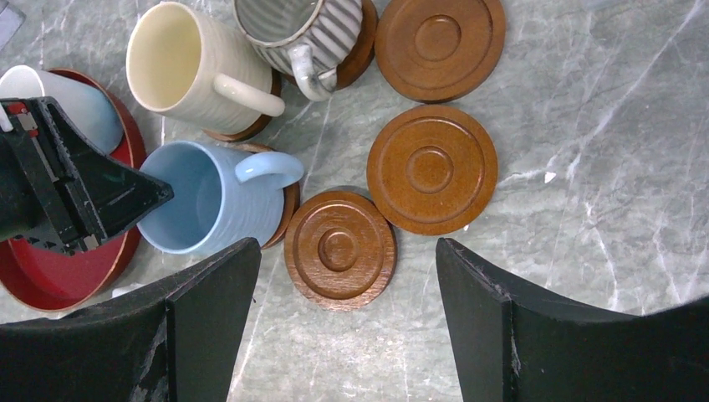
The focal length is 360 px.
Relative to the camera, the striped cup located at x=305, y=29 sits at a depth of 26 cm.
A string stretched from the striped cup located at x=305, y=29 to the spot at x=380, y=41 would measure 8 cm.
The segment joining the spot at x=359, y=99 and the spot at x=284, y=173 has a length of 10 cm.
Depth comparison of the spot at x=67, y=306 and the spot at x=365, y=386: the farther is the spot at x=67, y=306.
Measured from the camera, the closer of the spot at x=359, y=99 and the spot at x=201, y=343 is the spot at x=201, y=343.
